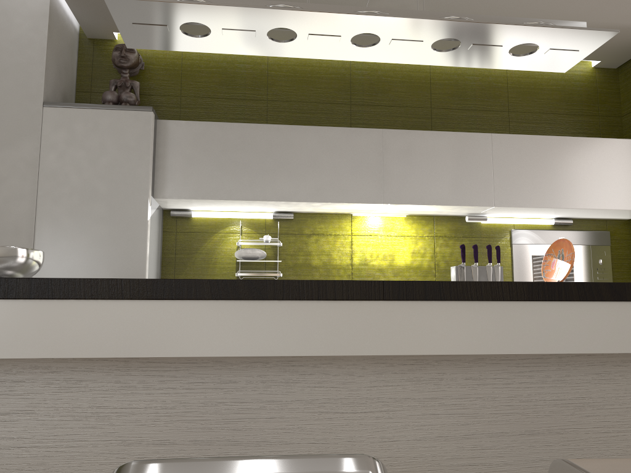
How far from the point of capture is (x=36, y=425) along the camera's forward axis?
1496mm

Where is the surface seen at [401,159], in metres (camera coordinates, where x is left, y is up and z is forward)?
(-0.48, 0.43, 3.07)

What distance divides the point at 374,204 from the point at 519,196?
85 cm

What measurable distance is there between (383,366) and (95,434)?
84cm

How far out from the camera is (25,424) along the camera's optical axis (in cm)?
149

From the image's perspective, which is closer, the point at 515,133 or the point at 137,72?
the point at 137,72

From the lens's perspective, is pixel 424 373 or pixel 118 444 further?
pixel 424 373

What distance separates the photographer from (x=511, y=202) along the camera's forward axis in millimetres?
3113

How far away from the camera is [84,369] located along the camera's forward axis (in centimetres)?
153

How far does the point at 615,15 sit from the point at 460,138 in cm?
106

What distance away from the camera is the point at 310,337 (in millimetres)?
1413

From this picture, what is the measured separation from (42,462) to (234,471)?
103 cm

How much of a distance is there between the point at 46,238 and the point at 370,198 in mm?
1668

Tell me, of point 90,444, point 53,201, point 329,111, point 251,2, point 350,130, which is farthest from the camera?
point 329,111

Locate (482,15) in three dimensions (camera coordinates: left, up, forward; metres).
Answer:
(-0.58, 0.77, 1.91)

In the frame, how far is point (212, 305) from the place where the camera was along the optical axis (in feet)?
4.57

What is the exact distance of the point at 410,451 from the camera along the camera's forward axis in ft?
5.28

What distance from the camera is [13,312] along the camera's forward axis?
133 centimetres

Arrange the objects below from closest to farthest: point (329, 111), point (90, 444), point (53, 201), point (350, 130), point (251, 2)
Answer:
point (90, 444)
point (251, 2)
point (53, 201)
point (350, 130)
point (329, 111)

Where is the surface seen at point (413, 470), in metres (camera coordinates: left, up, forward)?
(-0.29, -0.69, 1.60)

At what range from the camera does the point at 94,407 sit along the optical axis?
1.52m

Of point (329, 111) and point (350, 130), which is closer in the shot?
point (350, 130)

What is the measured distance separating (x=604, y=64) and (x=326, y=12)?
271 cm
